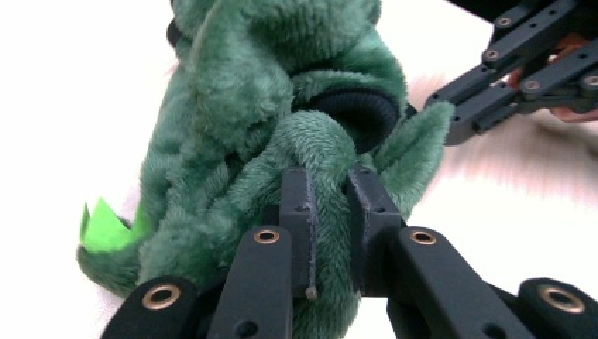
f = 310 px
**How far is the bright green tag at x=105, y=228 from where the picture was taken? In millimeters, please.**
131 millimeters

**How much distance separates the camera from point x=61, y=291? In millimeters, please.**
118 millimeters

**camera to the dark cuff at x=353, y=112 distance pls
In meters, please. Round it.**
0.12 meters

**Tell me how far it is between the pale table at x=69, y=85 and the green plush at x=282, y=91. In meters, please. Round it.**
0.14 meters

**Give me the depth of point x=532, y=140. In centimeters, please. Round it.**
24 centimeters

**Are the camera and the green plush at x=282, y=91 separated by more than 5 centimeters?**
yep

